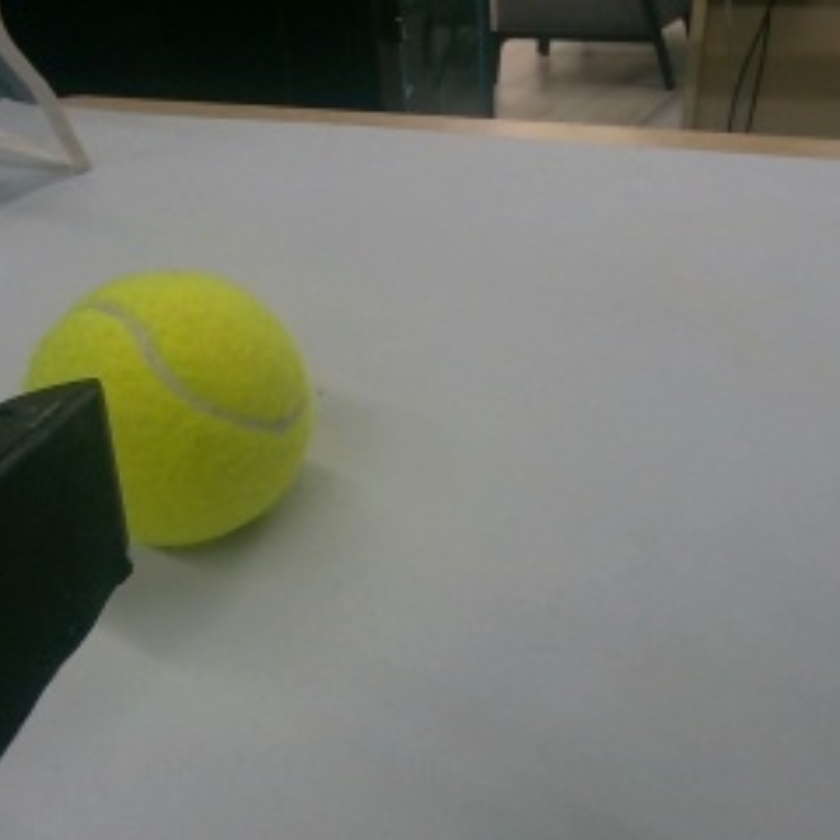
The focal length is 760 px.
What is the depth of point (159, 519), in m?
0.170
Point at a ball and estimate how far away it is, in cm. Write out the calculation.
Position in the image: (169, 407)
Opposite edges: (105, 287), (264, 508)
Apparent span = √((264 - 105)² + (508 - 287)²) = 272 px
Real span ≈ 6.2 cm
Distance from the camera = focal length · real span / apparent span = 760 · 6.2 / 272 = 17.3 cm
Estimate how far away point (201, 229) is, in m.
0.374
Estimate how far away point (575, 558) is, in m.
0.180
